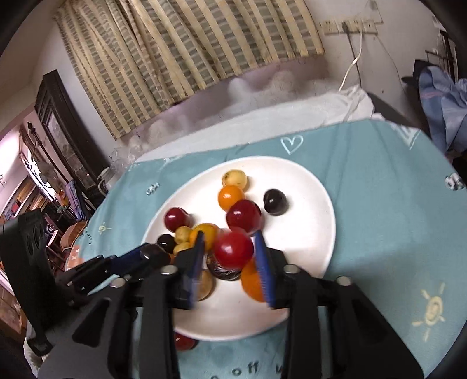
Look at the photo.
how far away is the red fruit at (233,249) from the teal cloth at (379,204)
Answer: I get 163 mm.
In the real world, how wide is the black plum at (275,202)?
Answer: My estimate is 28 mm.
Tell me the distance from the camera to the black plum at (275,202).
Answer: Around 205 mm.
